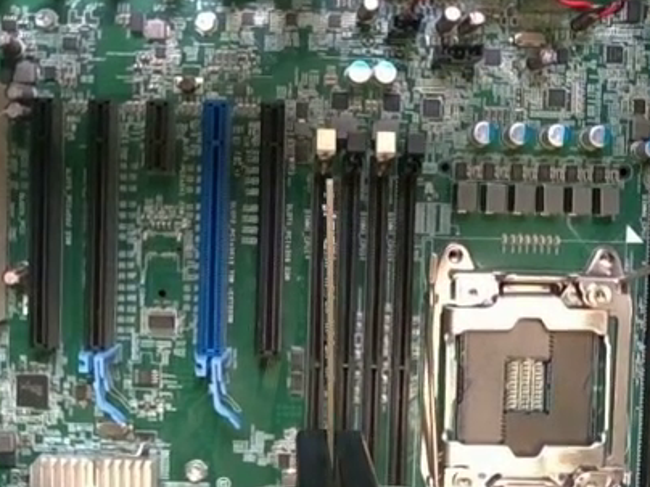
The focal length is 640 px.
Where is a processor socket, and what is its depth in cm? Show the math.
Pixel: (526, 380)
Edge pixels: (422, 381), (629, 385)
Apparent size = √((629 - 422)² + (385 - 381)²) = 207 px
True size ≈ 7.8 cm
Depth = focal length × true size / apparent size = 640 × 7.8 / 207 = 24.1 cm
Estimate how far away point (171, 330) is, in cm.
23.5
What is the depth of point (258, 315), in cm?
23.1
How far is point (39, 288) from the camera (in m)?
0.227
